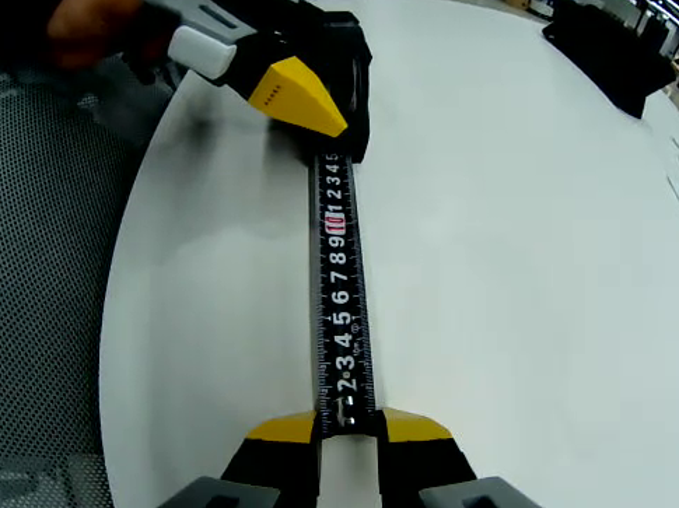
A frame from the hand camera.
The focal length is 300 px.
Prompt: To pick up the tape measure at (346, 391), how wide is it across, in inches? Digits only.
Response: 0.9

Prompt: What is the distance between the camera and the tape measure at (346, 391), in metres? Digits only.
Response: 0.118

